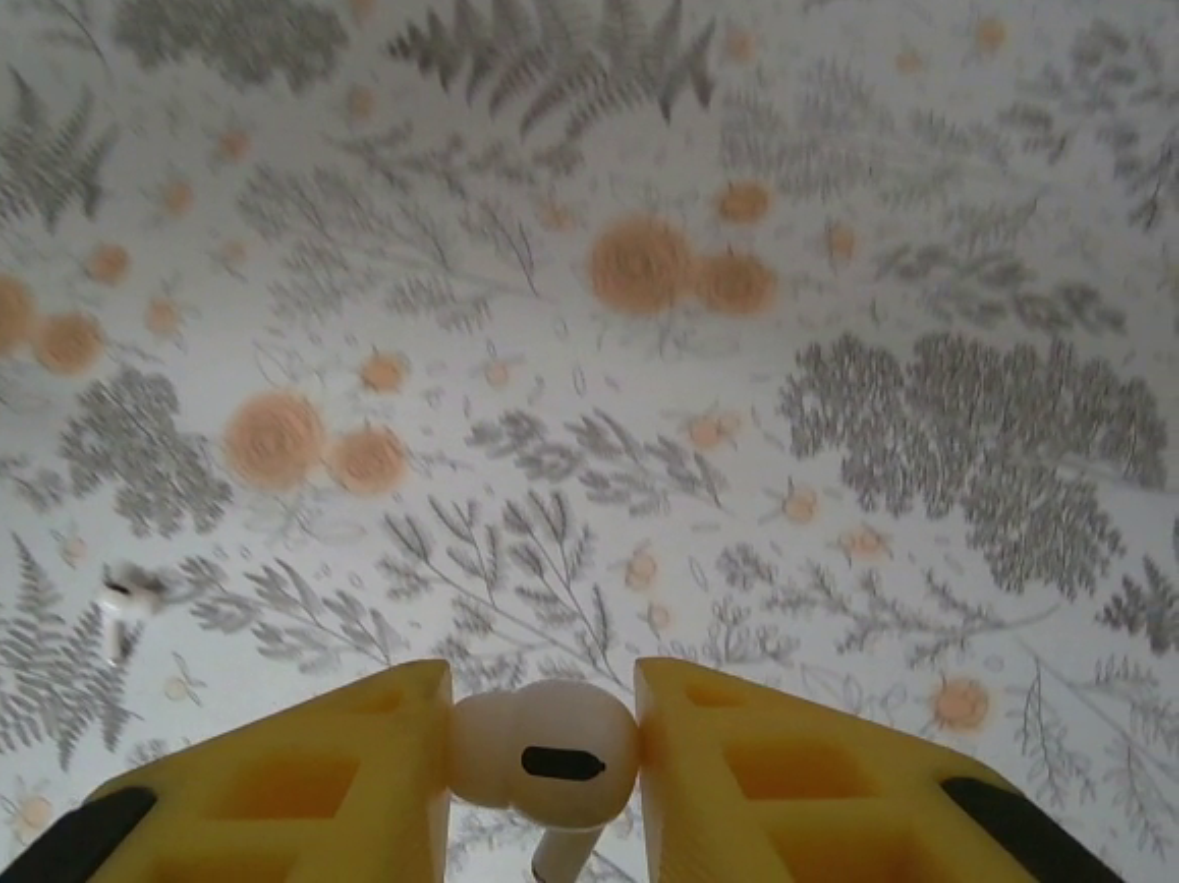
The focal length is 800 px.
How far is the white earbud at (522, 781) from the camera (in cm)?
8.6
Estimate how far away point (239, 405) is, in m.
0.34
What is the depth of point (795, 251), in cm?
34.7
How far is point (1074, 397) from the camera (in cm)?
32.6
